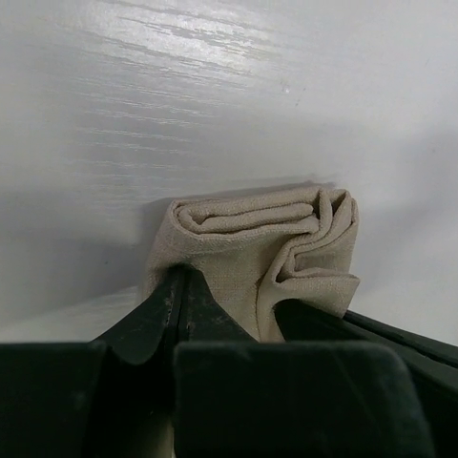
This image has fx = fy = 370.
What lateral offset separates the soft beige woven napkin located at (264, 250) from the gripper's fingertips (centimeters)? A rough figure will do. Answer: Right by 3cm
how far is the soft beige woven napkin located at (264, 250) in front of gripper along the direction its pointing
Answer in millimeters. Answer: 11mm
